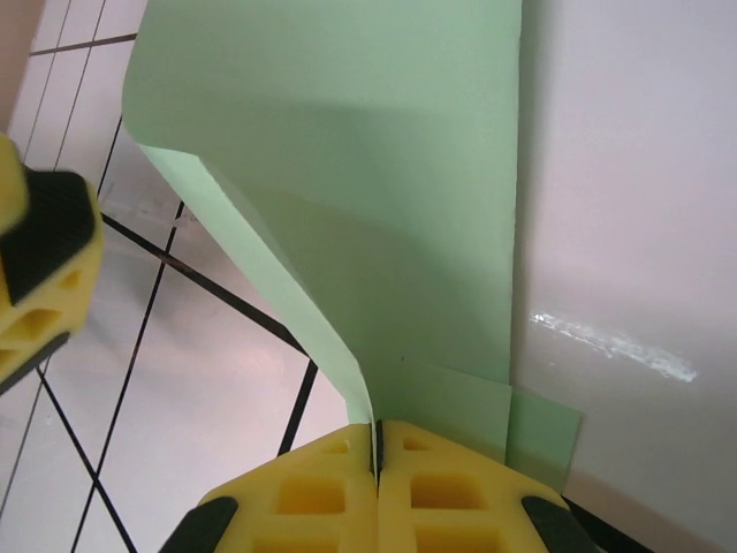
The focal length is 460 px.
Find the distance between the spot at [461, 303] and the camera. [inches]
3.7 in

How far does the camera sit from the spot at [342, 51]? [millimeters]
103 mm

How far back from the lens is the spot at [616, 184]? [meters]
0.080 m

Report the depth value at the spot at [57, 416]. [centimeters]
23.5 cm

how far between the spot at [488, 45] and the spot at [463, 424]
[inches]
3.1 in

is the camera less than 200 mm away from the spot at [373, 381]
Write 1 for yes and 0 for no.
1

